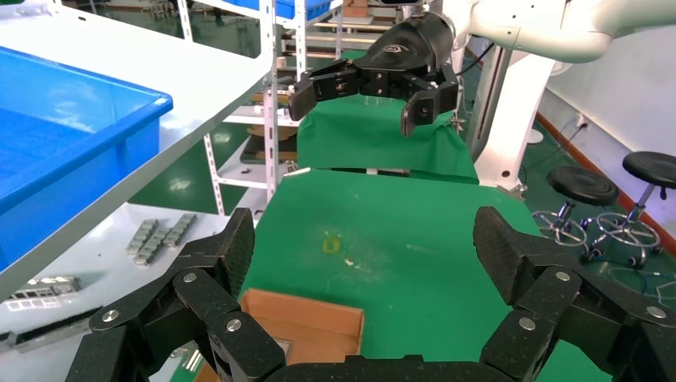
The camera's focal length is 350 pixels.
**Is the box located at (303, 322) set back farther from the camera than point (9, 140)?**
Yep.

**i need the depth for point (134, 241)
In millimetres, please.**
About 799 mm.

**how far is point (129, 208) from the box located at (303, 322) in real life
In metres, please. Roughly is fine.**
About 0.68 m.

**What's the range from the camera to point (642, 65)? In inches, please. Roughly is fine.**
About 89 in.

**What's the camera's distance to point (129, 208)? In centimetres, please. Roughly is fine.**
About 94 cm.

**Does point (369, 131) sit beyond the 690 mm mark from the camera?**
Yep.

